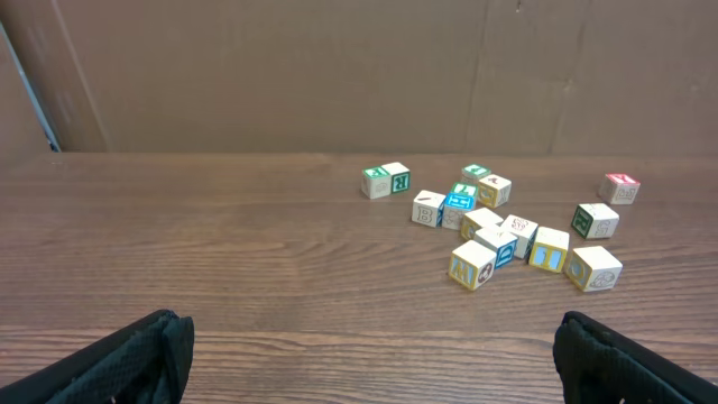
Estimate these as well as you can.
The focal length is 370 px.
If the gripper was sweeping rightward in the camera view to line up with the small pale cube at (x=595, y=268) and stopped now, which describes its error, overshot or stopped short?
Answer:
stopped short
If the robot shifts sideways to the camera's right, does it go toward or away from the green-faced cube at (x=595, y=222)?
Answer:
toward
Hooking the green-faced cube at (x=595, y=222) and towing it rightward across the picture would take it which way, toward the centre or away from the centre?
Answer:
away from the centre
